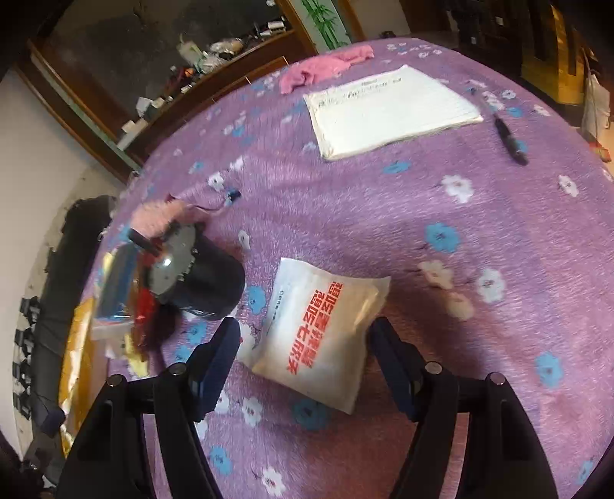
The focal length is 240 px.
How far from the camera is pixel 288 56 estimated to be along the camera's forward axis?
2.565 ft

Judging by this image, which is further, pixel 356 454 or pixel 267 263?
pixel 267 263

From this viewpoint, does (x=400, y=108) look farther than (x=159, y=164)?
No

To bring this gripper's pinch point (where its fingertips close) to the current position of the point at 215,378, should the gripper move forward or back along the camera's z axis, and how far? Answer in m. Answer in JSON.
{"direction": "back", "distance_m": 0.052}

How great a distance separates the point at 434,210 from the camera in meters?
0.135

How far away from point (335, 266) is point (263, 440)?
0.119 m

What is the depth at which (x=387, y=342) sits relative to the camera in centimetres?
8.8

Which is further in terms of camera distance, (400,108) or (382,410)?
(400,108)

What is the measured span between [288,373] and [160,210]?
16.6 cm

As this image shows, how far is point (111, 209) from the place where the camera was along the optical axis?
1.012m

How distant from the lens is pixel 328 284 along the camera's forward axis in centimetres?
13.2

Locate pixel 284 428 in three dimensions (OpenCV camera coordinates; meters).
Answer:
(-0.012, 0.097, 0.109)

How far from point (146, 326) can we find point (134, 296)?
0.088ft

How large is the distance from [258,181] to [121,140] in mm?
1417

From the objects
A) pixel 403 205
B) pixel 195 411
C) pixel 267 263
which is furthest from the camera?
pixel 267 263

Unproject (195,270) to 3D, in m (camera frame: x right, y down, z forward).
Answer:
(-0.068, 0.008, 0.135)

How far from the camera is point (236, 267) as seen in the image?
17.2cm

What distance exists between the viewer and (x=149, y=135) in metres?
1.002

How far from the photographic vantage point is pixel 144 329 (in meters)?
0.144

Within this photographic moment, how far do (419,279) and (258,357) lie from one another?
0.344 feet

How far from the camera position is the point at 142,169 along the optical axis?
56.3 centimetres

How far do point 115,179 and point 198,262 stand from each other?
74.83 inches

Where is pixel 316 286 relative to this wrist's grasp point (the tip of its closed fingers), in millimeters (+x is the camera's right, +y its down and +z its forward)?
(5, -20, 6)

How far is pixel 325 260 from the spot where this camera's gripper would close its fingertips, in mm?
43

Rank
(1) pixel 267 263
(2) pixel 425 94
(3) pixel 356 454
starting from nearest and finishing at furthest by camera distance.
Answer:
(3) pixel 356 454
(1) pixel 267 263
(2) pixel 425 94

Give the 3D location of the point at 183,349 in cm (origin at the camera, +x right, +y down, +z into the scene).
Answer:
(-10.1, 7.6, 16.6)

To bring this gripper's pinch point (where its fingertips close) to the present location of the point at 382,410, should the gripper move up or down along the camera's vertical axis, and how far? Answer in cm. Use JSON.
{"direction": "down", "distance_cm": 3.9}
